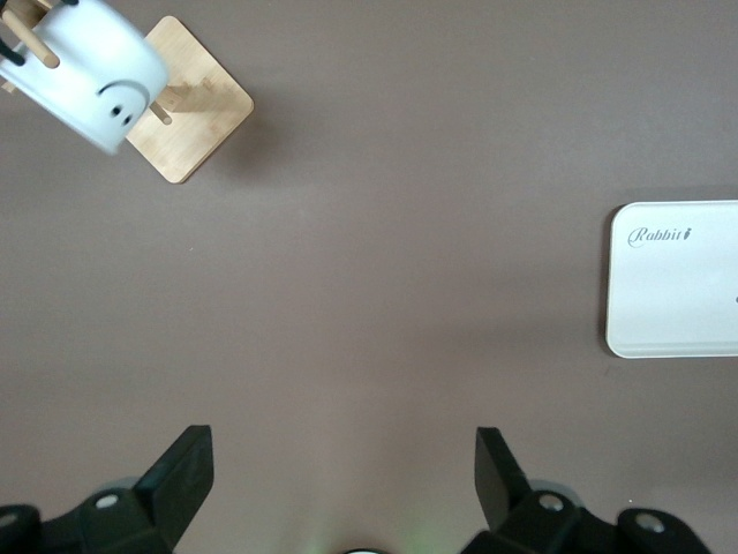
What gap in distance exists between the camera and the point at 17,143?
617 mm

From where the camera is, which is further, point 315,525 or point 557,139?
point 315,525

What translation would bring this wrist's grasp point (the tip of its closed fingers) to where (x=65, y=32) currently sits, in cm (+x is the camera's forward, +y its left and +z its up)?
(15.1, 20.8, 23.9)

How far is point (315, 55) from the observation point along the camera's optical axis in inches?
23.44

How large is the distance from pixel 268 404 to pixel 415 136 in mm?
437

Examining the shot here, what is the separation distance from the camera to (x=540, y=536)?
9.1 centimetres

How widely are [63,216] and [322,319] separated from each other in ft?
1.293

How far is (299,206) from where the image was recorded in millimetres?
622

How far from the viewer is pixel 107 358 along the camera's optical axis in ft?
2.145

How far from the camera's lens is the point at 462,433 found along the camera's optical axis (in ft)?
2.171

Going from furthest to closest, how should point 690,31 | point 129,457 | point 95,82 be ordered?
point 129,457, point 690,31, point 95,82

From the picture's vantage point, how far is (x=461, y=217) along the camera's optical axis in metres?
0.621

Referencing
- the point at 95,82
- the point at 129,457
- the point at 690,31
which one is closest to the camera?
the point at 95,82

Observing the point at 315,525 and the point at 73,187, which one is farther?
the point at 315,525

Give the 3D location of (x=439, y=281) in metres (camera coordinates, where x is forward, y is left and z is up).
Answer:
(0.633, -0.095, 0.001)

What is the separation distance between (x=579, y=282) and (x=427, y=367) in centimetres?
24.7

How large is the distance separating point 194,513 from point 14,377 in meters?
0.711

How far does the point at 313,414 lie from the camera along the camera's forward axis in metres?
0.661

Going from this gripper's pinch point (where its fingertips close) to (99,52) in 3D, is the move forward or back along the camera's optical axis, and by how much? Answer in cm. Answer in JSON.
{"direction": "forward", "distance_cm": 15.9}

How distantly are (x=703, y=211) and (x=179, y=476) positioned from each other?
719mm

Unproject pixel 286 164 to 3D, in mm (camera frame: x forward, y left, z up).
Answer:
(615, 119, 162)

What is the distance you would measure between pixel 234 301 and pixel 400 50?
41.4 centimetres

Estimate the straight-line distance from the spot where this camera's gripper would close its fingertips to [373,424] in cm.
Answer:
51.9

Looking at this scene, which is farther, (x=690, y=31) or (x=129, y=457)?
(x=129, y=457)

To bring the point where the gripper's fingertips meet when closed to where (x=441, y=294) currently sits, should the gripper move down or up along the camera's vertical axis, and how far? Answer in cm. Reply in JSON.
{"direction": "up", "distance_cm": 4.4}

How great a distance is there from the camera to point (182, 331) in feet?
2.123

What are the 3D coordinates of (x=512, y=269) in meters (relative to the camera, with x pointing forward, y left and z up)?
(0.629, -0.197, 0.017)
